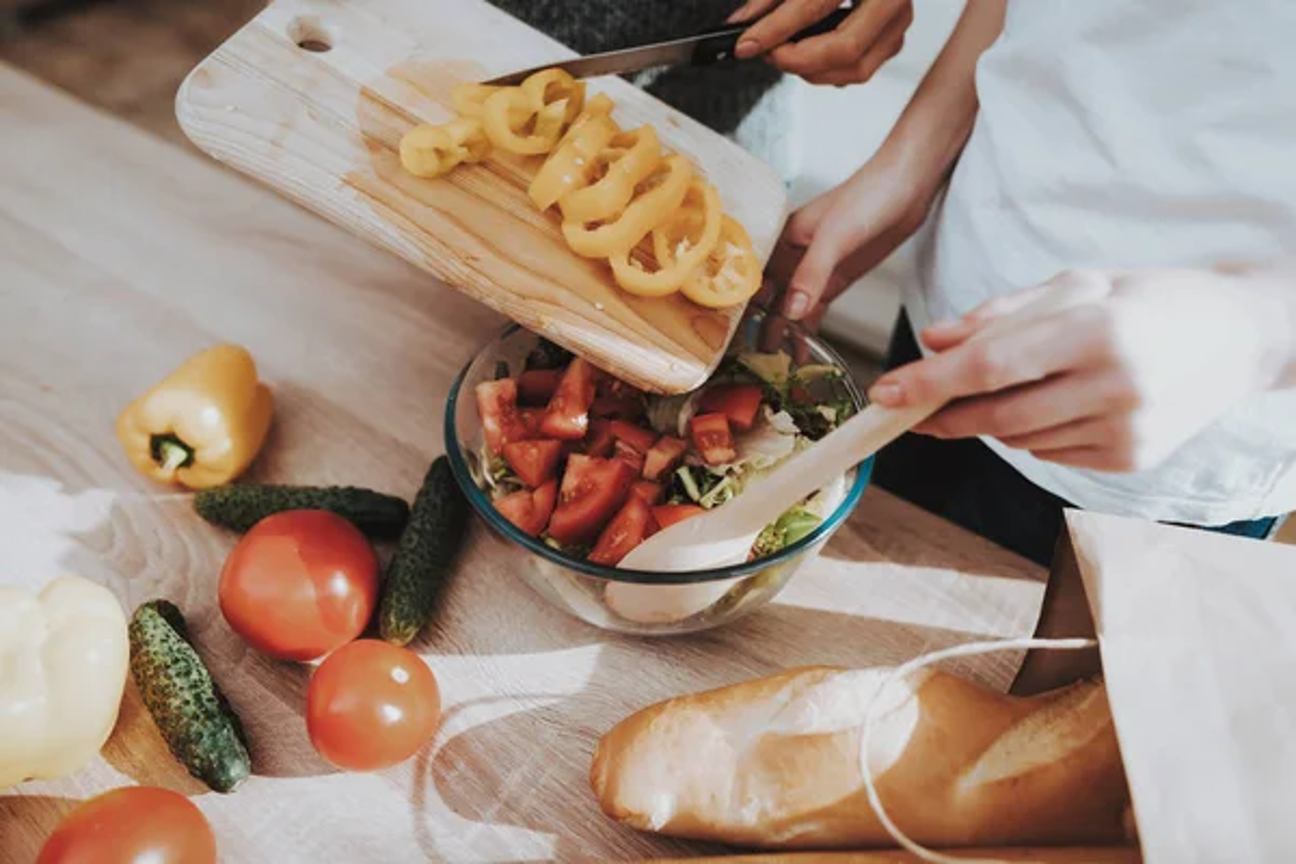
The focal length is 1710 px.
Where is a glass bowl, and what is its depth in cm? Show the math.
Location: (644, 588)
Edge pixels: (454, 476), (830, 536)
Size in the image = √((830 − 454)² + (536 − 476)²) = 381 px
Physical size ≈ 19.8 cm
Distance = focal length × physical size ÷ size in the image = 1710 × 19.8 ÷ 381 = 88.9 cm
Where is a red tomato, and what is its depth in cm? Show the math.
Location: (301, 584)
Edge pixels: (225, 614), (376, 556)
Size in the image = √((376 − 225)² + (614 − 556)²) = 162 px
Physical size ≈ 8.5 cm
Distance = focal length × physical size ÷ size in the image = 1710 × 8.5 ÷ 162 = 89.7 cm
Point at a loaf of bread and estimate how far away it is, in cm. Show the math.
Location: (914, 763)
Edge pixels: (595, 763), (1122, 767)
Size in the image = √((1122 − 595)² + (767 − 763)²) = 527 px
Physical size ≈ 24.7 cm
Distance = focal length × physical size ÷ size in the image = 1710 × 24.7 ÷ 527 = 80.1 cm
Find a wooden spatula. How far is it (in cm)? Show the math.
Location: (802, 474)
Edge pixels: (625, 569), (1087, 288)
Size in the image = √((1087 − 625)² + (569 − 288)²) = 541 px
Physical size ≈ 26.6 cm
Distance = focal length × physical size ÷ size in the image = 1710 × 26.6 ÷ 541 = 84.1 cm
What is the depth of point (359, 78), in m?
0.96
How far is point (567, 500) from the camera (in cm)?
90.1
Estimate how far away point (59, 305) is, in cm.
108.6
